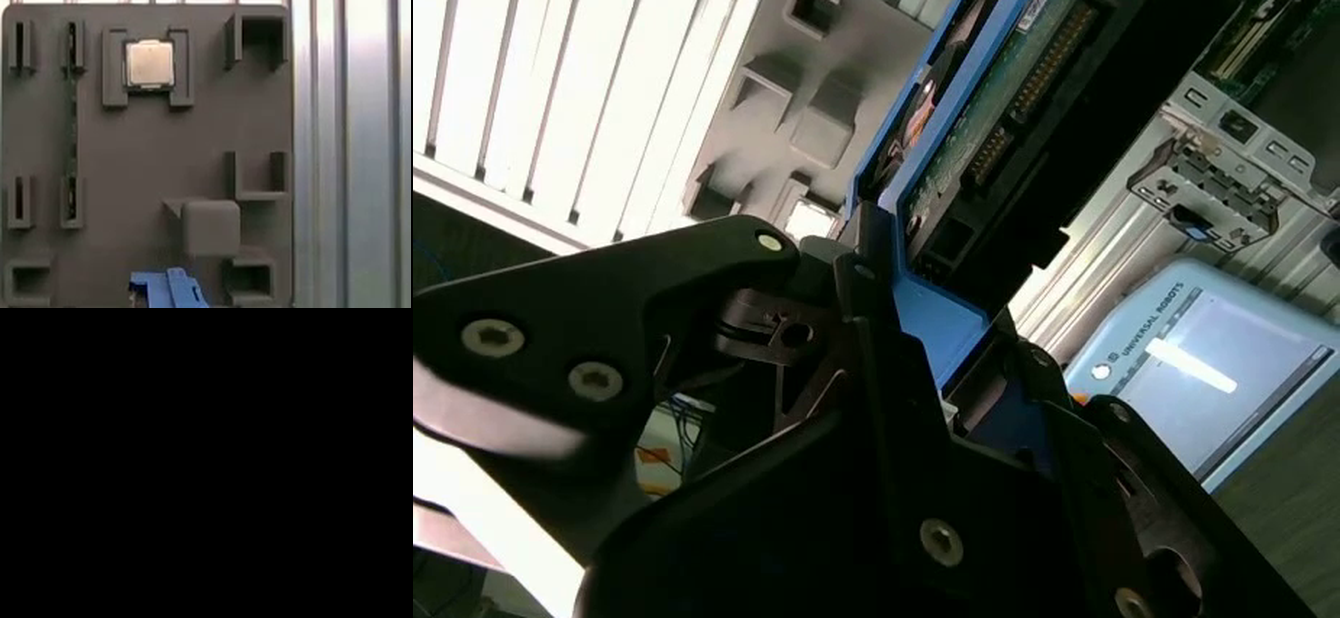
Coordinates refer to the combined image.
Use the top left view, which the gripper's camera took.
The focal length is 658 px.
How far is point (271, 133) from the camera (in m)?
0.471
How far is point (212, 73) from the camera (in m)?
0.469
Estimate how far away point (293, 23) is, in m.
0.481
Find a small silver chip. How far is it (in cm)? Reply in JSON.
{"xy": [146, 65], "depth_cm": 45.7}
